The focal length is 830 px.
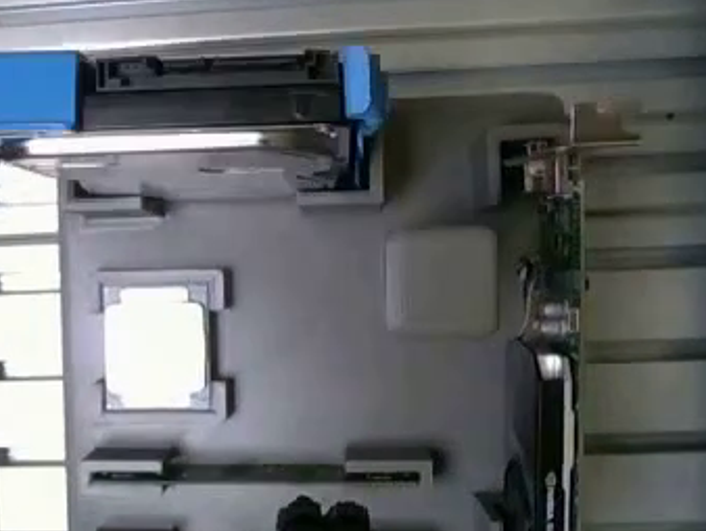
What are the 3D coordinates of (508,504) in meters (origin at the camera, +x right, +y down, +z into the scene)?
(0.059, 0.091, 0.317)

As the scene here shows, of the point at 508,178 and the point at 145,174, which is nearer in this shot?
the point at 145,174

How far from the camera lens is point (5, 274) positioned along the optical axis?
35.8 cm

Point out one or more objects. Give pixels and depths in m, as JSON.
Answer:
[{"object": "grey holder tray", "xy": [285, 331], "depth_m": 0.346}, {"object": "white square chip", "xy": [155, 348], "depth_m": 0.333}, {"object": "metal bracket", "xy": [554, 360], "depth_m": 0.281}]

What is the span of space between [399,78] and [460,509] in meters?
0.184

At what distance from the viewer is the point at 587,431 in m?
0.363

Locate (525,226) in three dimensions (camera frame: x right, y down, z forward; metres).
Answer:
(0.068, -0.015, 0.340)

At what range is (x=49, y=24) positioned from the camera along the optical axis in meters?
0.358

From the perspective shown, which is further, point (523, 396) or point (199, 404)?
point (199, 404)

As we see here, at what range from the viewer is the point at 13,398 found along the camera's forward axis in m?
0.355

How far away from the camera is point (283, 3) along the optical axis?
1.185ft

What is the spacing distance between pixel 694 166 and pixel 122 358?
0.253 meters

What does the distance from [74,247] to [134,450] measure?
91 mm

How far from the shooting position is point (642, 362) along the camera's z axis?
363mm

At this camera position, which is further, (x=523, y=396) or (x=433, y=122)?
(x=433, y=122)

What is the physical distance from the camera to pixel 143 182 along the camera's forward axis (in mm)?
278

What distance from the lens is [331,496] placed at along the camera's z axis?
1.113ft

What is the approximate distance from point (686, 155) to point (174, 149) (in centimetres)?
24.2
